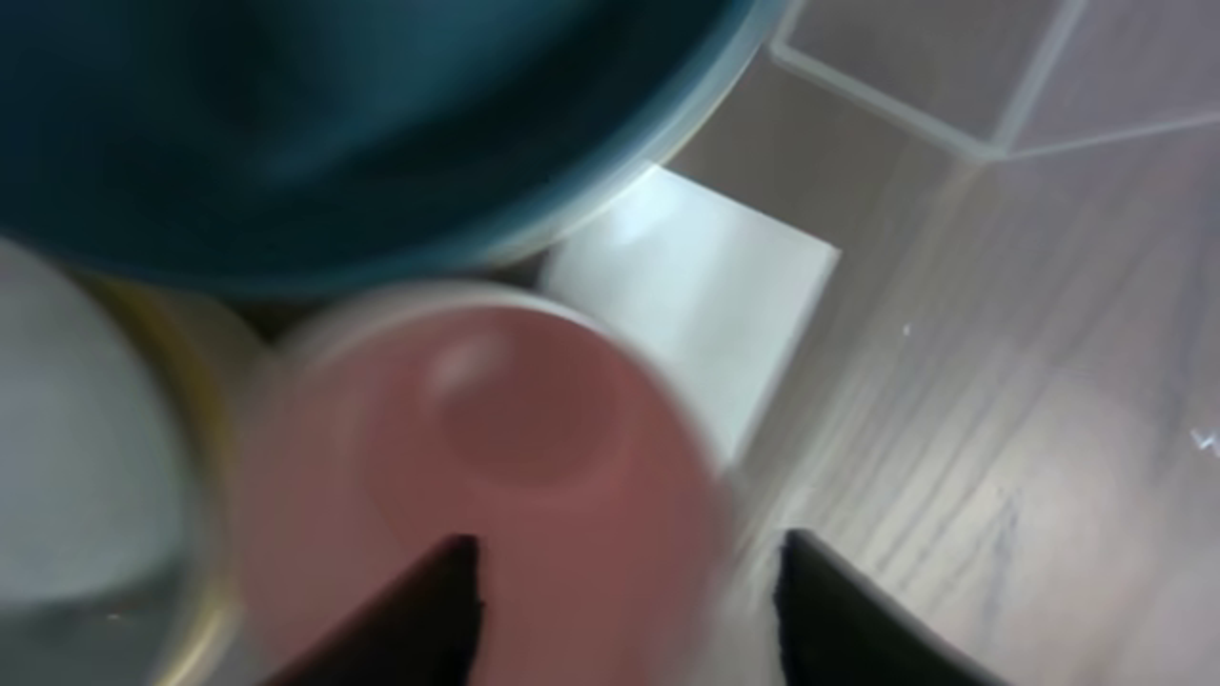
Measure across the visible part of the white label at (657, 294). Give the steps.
Real size: about 7.3 cm
Endpoints: (559, 245), (788, 360)
Size in pixels = sqrt((788 - 559)^2 + (360 - 245)^2) = 256 px
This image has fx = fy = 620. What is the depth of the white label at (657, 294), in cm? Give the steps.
Depth = focal length * real size / size in pixels = 620 * 7.3 / 256 = 17.7 cm
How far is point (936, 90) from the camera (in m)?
0.17
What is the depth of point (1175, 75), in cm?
16.9
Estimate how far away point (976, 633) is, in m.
0.18
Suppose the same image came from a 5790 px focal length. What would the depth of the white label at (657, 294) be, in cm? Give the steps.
Depth = focal length * real size / size in pixels = 5790 * 7.3 / 256 = 165.1 cm
